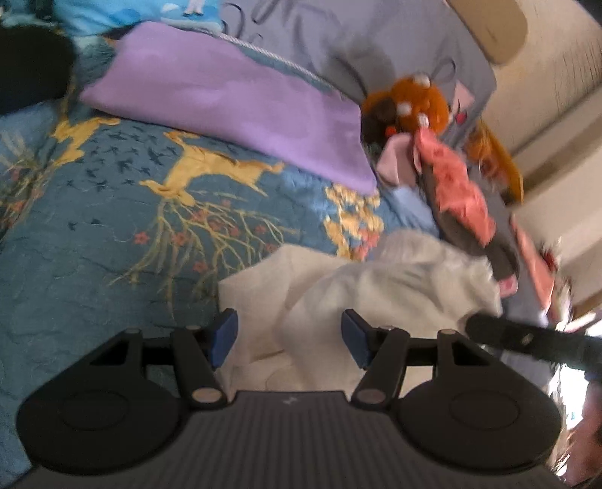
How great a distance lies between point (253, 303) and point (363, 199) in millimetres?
269

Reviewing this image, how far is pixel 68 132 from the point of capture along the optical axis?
0.211 m

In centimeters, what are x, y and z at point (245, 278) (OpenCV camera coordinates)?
(-3.2, 2.4, 20.8)

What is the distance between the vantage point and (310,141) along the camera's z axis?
341 mm

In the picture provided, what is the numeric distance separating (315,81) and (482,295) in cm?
54.1

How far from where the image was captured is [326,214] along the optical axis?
0.318 m

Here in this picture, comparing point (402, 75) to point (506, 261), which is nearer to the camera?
point (506, 261)

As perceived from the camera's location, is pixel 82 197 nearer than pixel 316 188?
Yes

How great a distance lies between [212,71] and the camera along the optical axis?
0.963 ft

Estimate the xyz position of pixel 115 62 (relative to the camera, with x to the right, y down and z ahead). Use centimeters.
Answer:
(-18.8, -19.9, 21.0)

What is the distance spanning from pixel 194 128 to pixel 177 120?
0.020 metres

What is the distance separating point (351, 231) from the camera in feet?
1.100

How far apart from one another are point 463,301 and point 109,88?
341 millimetres

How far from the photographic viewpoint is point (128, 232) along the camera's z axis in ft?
0.582

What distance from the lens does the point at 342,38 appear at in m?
0.474

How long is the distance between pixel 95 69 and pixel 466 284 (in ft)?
1.504

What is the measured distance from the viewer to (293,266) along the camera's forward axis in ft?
0.751

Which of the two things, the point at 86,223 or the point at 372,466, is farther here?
the point at 86,223

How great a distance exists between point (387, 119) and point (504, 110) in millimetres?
808

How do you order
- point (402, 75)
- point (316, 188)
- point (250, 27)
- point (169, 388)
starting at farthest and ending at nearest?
1. point (402, 75)
2. point (250, 27)
3. point (316, 188)
4. point (169, 388)

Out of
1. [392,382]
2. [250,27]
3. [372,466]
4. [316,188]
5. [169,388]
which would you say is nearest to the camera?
[372,466]

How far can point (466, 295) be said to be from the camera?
0.133 meters

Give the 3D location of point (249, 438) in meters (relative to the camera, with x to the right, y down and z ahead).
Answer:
(-0.008, 0.038, 0.046)
